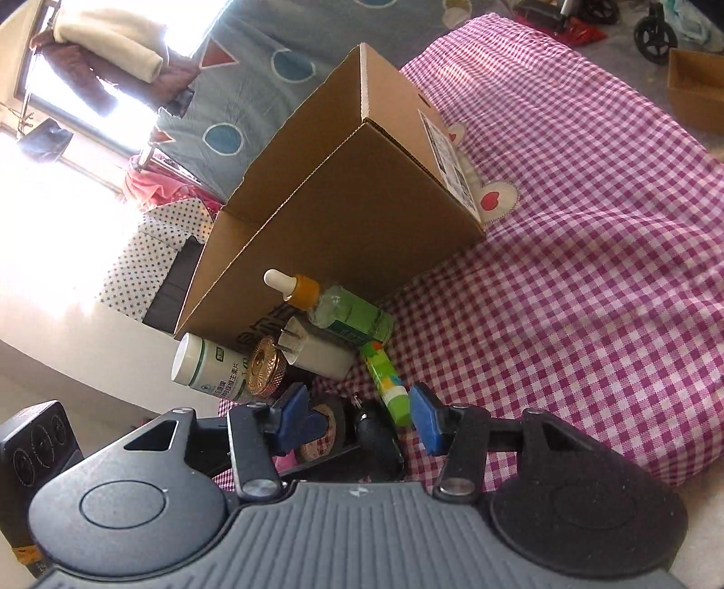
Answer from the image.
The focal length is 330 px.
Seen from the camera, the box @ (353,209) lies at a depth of 18.2 centimetres.
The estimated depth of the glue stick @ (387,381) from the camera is 20.0 centimetres.
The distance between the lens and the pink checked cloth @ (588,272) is 13.9 centimetres.
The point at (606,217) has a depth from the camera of 13.3 centimetres.
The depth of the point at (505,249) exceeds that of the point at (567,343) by 4.7 centimetres.
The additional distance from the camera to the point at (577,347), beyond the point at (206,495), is 7.9 centimetres.
